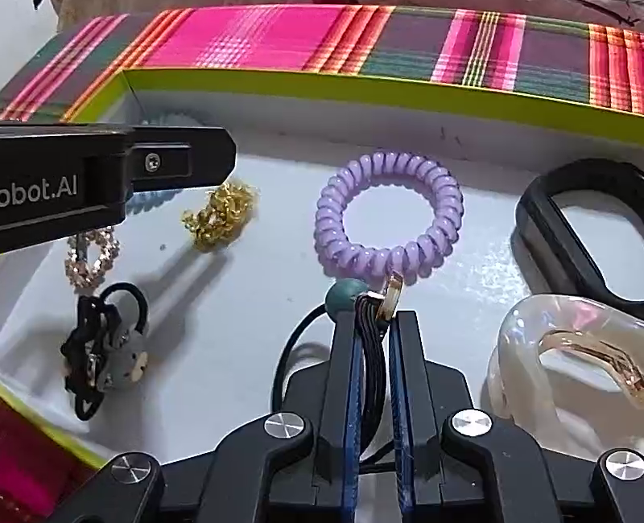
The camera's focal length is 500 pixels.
Prompt: Pixel (194, 492) is how far from the camera in mm?
Response: The camera's distance to pixel (194, 492) comes out to 70 millimetres.

Prompt: From where the camera stands, is pixel (573, 264) or pixel (599, 505) closer?
Response: Comparing how far pixel (573, 264) and pixel (599, 505) are from the camera, the nearer is pixel (599, 505).

Prompt: How far does pixel (323, 21) lie from the point of view of this shot in mm?
Response: Pixel (323, 21) lies at roughly 263 millimetres from the camera.

Prompt: In terms of depth, which comes first from the camera: pixel (342, 418) or pixel (572, 426)?
Response: Between pixel (342, 418) and pixel (572, 426), the one closer to the camera is pixel (342, 418).

Prompt: How far is pixel (279, 501) from me, looking through this camera in mm?
Response: Looking through the camera, pixel (279, 501) is about 68 millimetres away.

